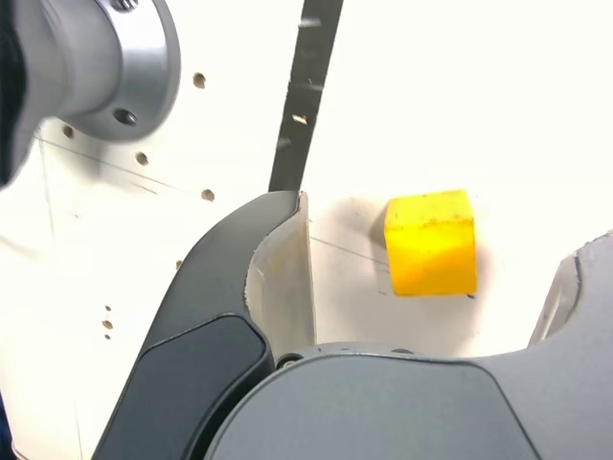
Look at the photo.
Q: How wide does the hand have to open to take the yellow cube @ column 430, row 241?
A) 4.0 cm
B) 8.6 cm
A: A
